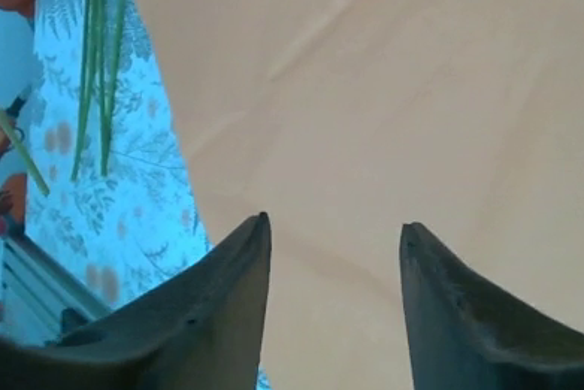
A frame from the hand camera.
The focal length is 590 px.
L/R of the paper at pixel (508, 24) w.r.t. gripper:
Right.
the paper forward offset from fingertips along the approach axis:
15.7 centimeters.
